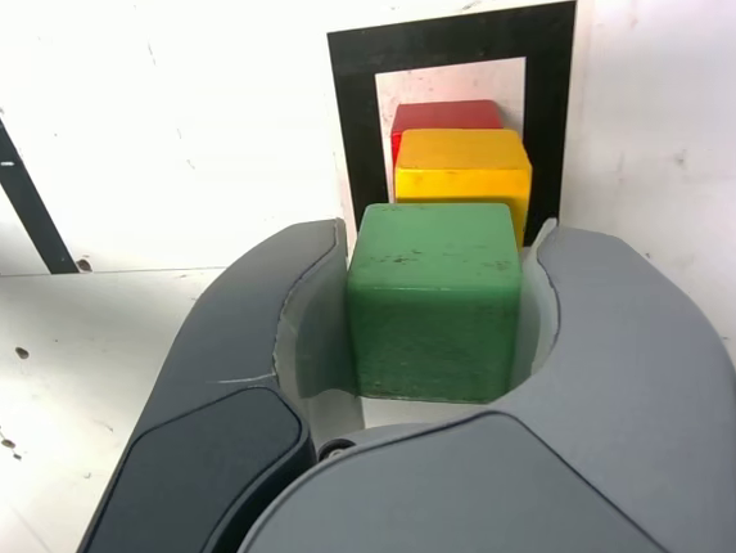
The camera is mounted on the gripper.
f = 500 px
If I'm looking through this camera, how far away is the green cube near column 434, row 305, in cm? Say it as you would aloud.
eleven centimetres
What's the camera depth reading for the red cube near column 447, row 115, in cm? Say it as you would aloud.
twenty centimetres
what depth is the yellow cube near column 466, row 171 at
[cm] Say it as you would aloud.
fifteen centimetres
How much distance separates the camera from the point at column 731, row 32, in cm? Say it as you would aloud.
nineteen centimetres
Is the point at column 123, row 292 farther from the camera than the point at column 351, row 203, or is it the other way around?
the point at column 123, row 292
